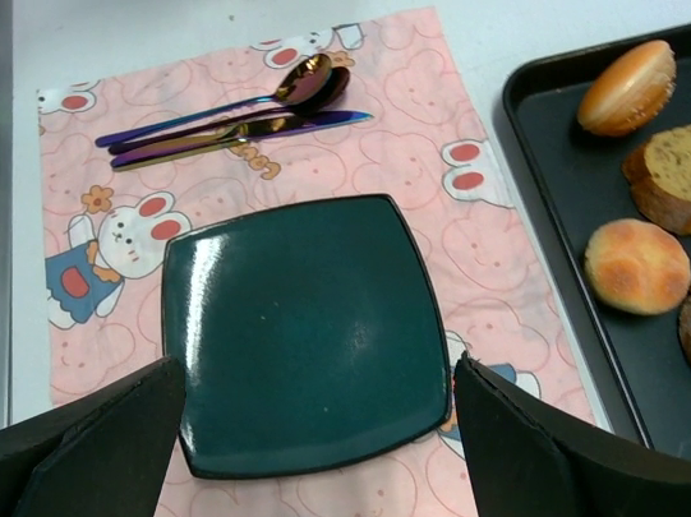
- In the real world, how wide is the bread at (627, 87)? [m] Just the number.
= 0.049
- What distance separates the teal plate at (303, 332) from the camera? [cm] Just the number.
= 33.9
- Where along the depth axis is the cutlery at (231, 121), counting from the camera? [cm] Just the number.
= 41.6
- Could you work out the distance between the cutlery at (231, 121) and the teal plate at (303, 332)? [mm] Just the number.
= 200
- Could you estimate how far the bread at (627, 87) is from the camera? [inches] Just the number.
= 13.8
